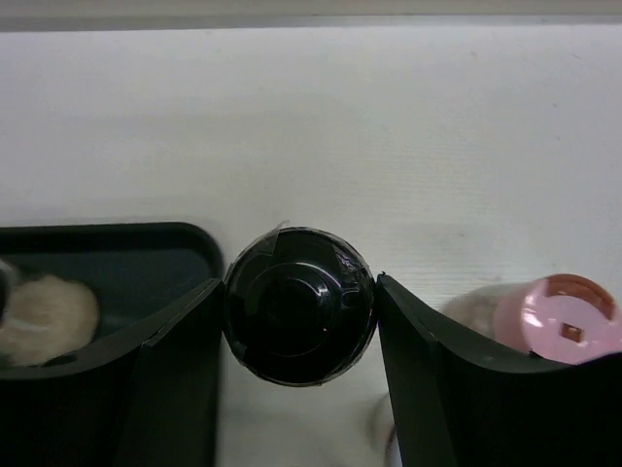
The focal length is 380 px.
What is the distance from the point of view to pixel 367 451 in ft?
0.84

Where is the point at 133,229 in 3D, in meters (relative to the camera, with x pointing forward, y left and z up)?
(0.286, 0.135, 0.006)

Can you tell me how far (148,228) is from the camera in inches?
11.25

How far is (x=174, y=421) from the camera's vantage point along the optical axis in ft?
0.31

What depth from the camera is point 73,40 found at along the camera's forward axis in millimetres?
374

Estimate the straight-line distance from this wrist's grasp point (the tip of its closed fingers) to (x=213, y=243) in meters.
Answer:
0.15

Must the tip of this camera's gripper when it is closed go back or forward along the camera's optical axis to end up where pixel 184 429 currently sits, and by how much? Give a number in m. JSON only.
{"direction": "back", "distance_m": 0.048}

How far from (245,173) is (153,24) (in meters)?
0.19

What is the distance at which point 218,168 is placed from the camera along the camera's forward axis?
32.4 cm

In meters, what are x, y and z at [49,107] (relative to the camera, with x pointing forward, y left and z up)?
(0.352, 0.246, 0.121)

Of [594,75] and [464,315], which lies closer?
[464,315]

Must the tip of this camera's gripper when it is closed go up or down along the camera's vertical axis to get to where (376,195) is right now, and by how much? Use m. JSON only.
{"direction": "up", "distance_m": 0.053}

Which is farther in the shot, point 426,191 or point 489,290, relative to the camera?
point 426,191

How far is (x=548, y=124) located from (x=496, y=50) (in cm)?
8.5

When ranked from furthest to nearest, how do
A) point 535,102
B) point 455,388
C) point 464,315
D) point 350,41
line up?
1. point 350,41
2. point 535,102
3. point 464,315
4. point 455,388

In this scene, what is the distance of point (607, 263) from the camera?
0.933 ft

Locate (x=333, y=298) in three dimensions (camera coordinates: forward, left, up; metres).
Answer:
(0.133, -0.007, -0.021)

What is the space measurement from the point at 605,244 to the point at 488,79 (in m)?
0.17

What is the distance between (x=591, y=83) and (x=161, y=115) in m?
0.38

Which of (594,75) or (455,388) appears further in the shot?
(594,75)

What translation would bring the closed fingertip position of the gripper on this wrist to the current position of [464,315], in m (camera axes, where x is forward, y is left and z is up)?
(0.109, -0.108, -0.034)

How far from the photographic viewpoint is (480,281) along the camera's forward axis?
28.6 centimetres

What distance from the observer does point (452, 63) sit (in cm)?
34.4

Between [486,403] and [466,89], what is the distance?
13.28 inches

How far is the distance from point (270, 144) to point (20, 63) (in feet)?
0.88

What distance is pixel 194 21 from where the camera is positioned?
0.37 meters

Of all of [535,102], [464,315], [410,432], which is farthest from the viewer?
[535,102]
